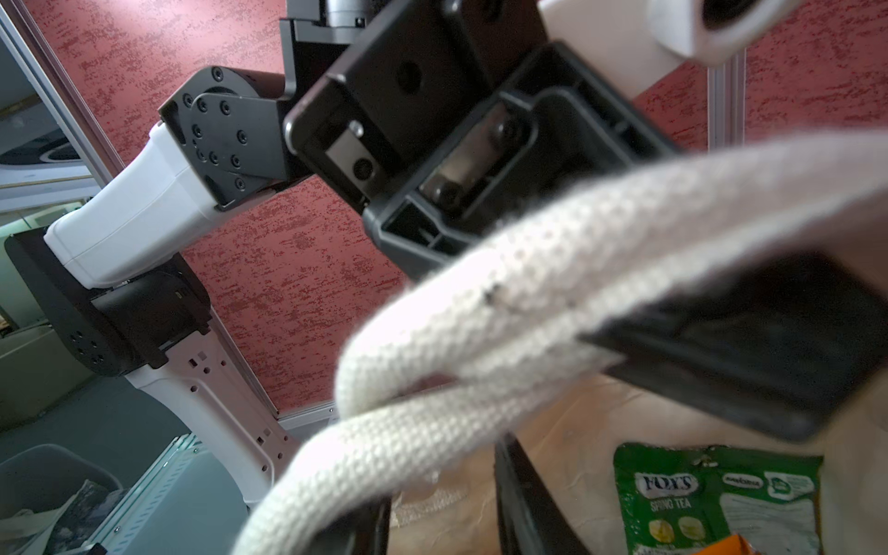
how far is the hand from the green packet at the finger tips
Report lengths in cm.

22.2 centimetres

